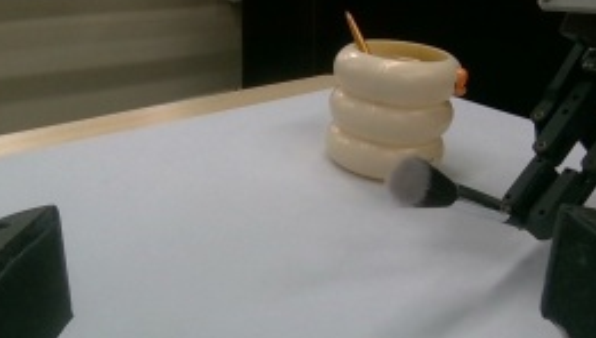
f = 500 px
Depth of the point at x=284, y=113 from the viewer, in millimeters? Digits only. 555
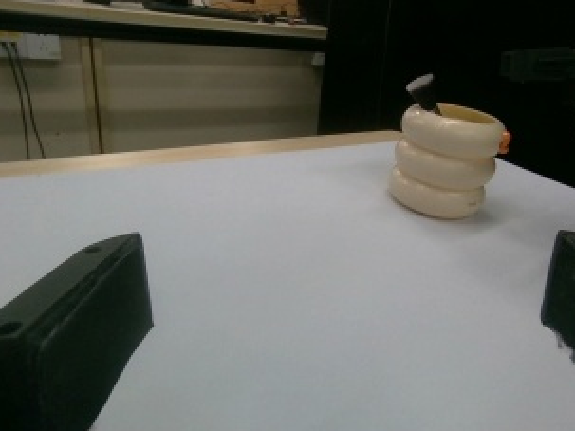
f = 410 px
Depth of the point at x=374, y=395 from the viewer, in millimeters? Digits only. 214
